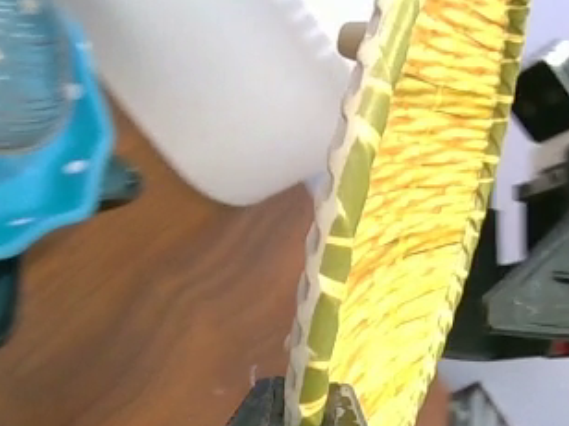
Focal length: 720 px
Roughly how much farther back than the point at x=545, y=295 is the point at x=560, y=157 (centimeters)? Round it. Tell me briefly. 9 cm farther.
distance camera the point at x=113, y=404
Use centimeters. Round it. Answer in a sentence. The point at x=113, y=404 sits about 33 cm away.
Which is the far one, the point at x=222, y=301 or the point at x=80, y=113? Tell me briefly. Looks like the point at x=222, y=301.
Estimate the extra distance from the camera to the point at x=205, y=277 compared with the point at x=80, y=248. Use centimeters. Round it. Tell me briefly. 7 cm more distance.
